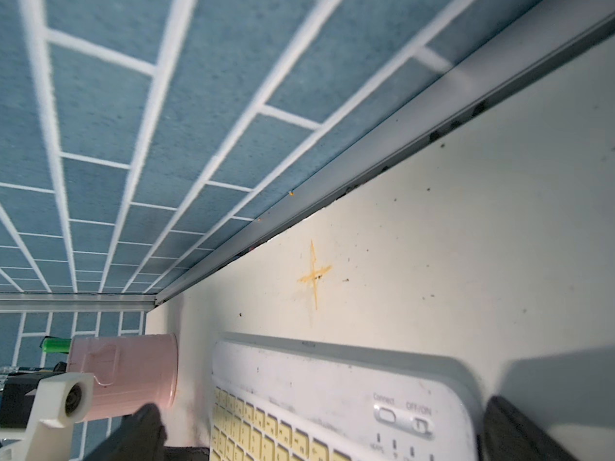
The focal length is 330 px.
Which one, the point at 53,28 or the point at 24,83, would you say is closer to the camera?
the point at 53,28

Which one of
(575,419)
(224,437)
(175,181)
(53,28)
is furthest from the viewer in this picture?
(224,437)

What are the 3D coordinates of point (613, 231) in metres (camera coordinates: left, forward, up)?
(-0.073, 0.076, 0.000)

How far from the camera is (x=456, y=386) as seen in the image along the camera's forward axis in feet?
0.34

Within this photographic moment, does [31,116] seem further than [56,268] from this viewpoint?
No

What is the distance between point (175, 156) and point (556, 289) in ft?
0.61

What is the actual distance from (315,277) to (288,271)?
0.03 metres

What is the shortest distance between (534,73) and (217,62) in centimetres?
11.2

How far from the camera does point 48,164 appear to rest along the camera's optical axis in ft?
0.64

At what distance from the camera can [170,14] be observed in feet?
0.35

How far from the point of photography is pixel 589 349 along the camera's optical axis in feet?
0.25

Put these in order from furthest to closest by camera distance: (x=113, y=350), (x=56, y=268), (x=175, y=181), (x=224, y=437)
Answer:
(x=56, y=268), (x=113, y=350), (x=224, y=437), (x=175, y=181)

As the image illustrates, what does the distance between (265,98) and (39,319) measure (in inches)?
29.62

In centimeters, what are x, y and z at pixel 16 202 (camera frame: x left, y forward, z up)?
(21.5, 24.7, 2.0)

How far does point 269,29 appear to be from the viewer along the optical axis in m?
0.11

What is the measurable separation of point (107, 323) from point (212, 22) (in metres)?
0.75

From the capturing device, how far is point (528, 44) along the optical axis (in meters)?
0.11

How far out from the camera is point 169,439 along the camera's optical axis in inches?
16.04

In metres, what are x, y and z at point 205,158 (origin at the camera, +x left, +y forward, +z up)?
(0.060, 0.195, 0.040)

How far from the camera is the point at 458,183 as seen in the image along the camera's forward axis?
11.4 centimetres

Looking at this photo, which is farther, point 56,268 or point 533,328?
point 56,268

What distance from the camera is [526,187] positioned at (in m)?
0.09

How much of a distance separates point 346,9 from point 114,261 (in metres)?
0.43
